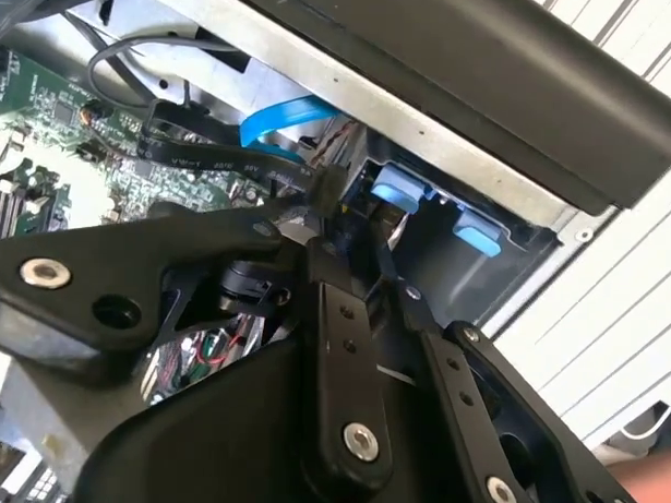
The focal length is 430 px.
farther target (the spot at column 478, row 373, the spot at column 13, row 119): The spot at column 13, row 119.
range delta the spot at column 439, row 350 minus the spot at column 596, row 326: -264 millimetres.
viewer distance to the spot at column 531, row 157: 125 millimetres.
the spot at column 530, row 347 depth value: 369 millimetres.
